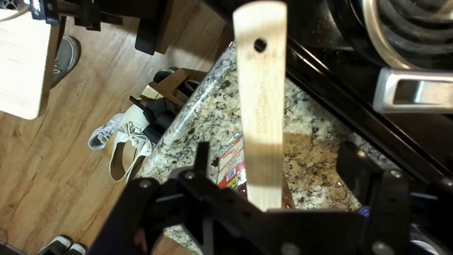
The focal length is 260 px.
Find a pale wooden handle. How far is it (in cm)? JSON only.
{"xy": [260, 16], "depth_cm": 12.5}
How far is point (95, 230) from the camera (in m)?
1.45
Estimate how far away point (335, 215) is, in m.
0.10
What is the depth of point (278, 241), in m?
0.07
